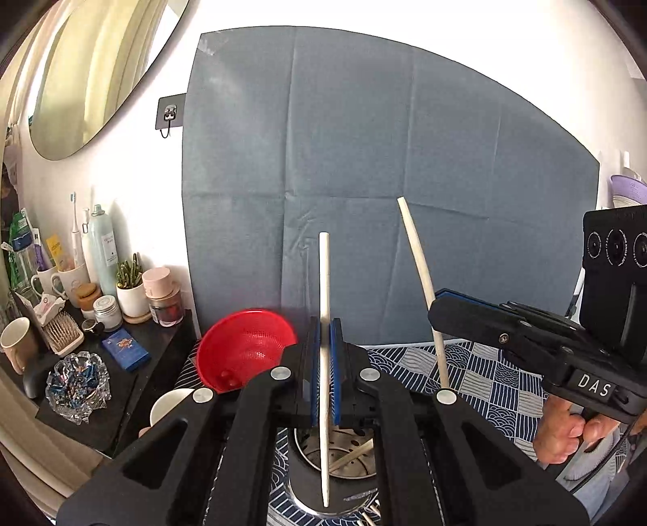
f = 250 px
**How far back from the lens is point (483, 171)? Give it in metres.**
0.386 m.

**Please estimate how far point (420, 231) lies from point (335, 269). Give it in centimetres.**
16.9 cm.

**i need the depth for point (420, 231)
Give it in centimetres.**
42.1 cm.

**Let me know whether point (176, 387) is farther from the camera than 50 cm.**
Nope.

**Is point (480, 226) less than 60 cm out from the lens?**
Yep.

